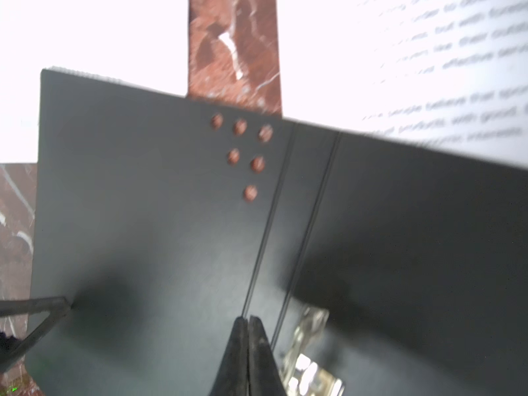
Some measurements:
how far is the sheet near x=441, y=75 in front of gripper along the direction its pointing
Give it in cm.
~3.1 cm.

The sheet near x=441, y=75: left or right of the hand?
Right.

